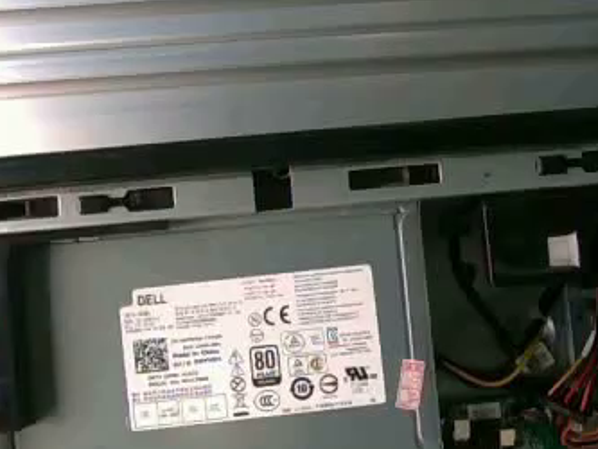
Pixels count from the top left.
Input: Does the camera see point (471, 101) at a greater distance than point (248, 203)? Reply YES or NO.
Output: YES
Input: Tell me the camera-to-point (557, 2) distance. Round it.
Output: 39 centimeters
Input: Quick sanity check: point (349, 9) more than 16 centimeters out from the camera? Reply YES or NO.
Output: YES
